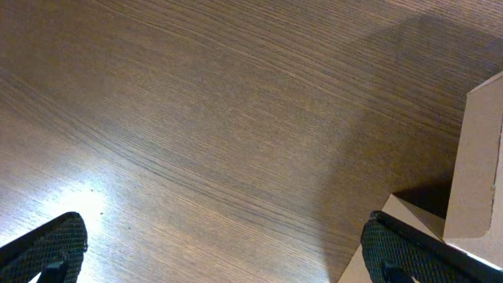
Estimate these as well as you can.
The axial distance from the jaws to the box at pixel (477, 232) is 2.4 inches.
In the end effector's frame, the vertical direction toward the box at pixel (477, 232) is down.
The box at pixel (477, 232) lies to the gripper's right.
